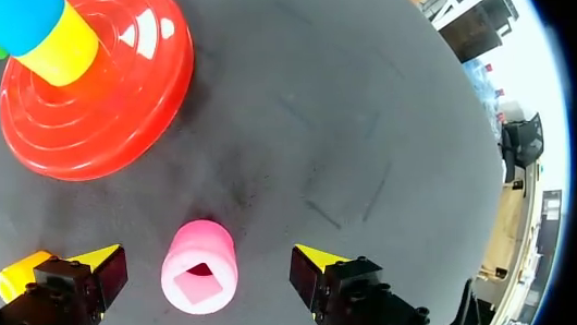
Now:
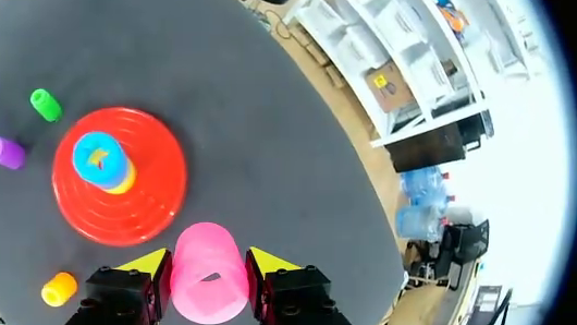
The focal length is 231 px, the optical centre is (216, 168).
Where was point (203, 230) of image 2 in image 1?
moved
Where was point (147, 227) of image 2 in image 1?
[128, 115]
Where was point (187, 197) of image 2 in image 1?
[199, 57]
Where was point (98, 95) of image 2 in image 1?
hidden
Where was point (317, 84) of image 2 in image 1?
out of view
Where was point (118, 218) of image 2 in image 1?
[77, 119]
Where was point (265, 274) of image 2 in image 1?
on the gripper
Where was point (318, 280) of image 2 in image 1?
on the gripper
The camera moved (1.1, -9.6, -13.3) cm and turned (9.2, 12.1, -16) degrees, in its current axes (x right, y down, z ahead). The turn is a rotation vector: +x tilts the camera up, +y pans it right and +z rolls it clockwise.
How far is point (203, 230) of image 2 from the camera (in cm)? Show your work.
Match in image 1: it moved, so can't triangulate
Estimated depth ≈ 12.4 cm
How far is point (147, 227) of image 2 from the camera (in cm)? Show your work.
Match in image 1: (128, 115)
Lens distortion: too large to triangulate
Estimated depth ≈ 25.1 cm
